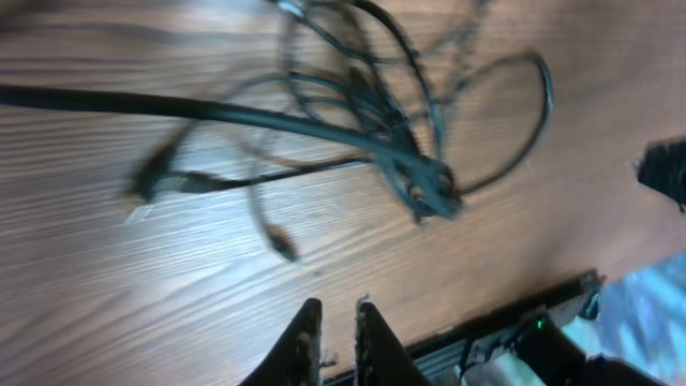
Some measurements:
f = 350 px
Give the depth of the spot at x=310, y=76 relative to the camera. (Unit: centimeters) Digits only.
20.1

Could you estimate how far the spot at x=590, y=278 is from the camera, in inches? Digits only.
19.9

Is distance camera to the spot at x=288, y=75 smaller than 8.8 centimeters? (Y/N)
N

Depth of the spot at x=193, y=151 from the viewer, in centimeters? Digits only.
19.8

